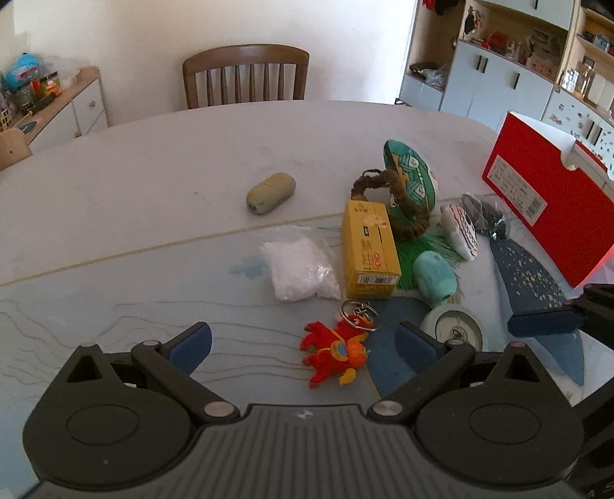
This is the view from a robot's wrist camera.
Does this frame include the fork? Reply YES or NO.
NO
